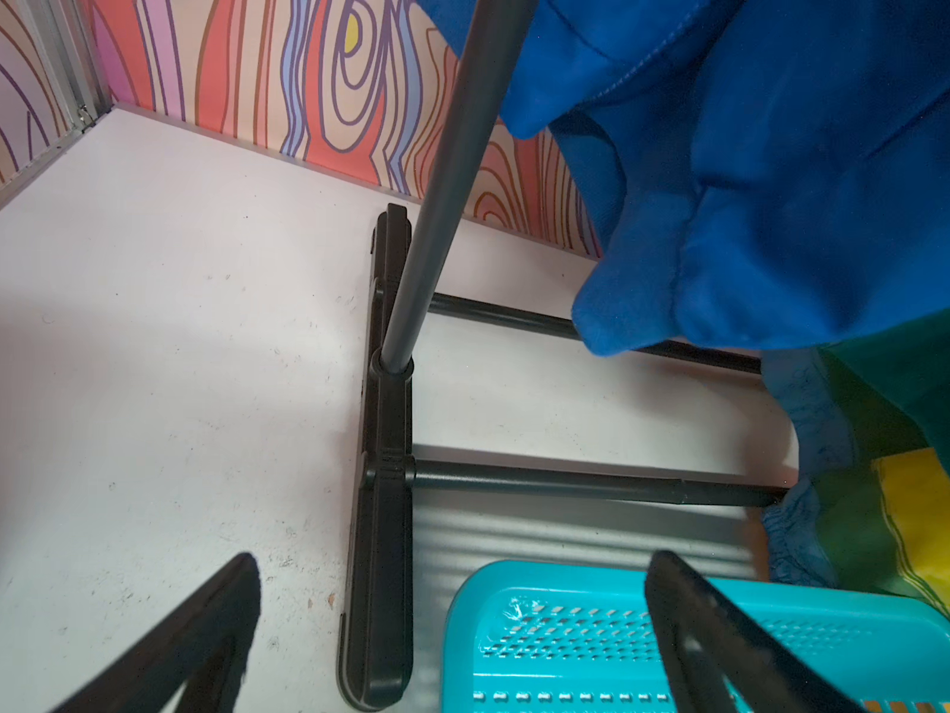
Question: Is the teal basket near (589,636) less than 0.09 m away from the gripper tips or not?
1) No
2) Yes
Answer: 1

